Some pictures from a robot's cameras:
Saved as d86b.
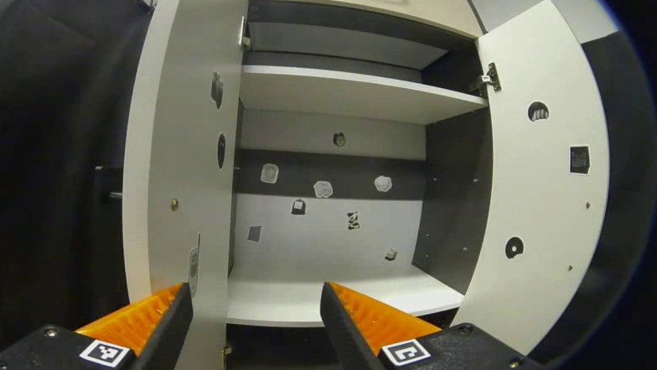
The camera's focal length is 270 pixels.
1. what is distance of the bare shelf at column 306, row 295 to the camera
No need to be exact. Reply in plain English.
Roughly 52 centimeters.
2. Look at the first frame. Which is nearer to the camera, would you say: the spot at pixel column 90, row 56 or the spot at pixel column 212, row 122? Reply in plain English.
The spot at pixel column 212, row 122 is closer.
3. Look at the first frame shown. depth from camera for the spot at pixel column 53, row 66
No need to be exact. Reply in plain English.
It's 31 centimeters away.
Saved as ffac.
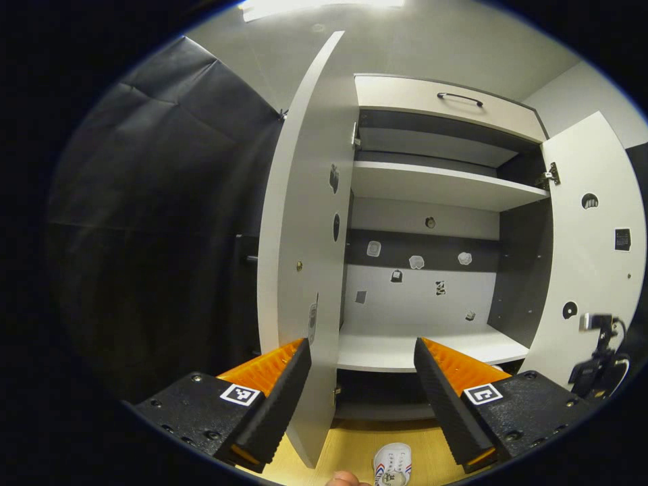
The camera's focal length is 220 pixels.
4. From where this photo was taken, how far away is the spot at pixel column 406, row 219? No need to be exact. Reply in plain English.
The camera is 61 centimeters from the spot at pixel column 406, row 219.
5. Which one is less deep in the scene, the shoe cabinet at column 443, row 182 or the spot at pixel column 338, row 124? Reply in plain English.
It's the spot at pixel column 338, row 124.
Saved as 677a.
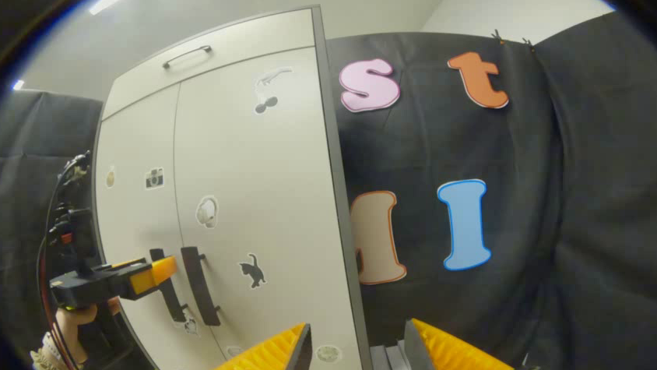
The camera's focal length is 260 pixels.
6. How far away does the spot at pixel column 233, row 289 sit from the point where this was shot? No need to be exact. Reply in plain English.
It's about 33 centimeters away.
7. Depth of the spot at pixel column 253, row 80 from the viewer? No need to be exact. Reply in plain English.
36 centimeters.
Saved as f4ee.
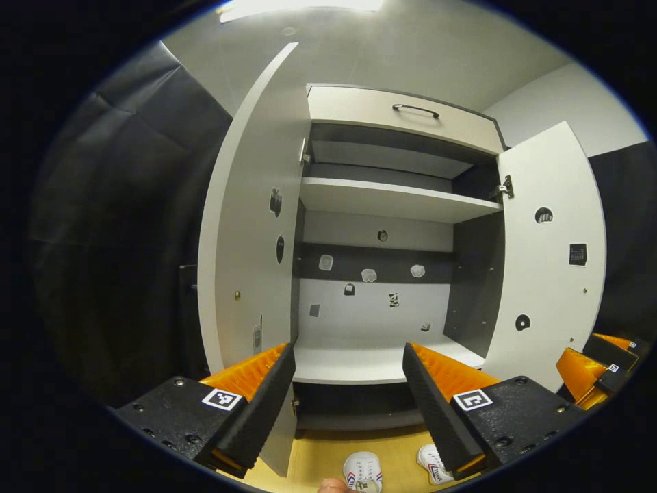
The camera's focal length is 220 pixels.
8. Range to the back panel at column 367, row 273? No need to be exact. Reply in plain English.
Around 65 centimeters.
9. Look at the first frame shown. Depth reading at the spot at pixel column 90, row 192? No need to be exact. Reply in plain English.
The spot at pixel column 90, row 192 sits about 51 centimeters away.
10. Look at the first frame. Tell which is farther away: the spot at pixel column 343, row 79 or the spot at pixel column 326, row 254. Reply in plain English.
The spot at pixel column 326, row 254 is further.
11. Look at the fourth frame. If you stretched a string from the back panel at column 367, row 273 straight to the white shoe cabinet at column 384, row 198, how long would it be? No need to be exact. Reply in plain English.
About 28 centimeters apart.
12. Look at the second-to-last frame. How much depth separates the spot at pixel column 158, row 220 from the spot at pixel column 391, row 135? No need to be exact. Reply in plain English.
Just about 37 centimeters.
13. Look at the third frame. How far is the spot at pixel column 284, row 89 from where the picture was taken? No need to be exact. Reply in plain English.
The depth is 36 centimeters.
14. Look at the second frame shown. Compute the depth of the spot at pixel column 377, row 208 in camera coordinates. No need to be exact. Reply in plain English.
Estimated at 64 centimeters.
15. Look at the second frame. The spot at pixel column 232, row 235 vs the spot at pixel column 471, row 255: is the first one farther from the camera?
yes
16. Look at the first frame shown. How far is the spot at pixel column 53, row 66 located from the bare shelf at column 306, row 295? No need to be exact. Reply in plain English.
Approximately 85 centimeters.
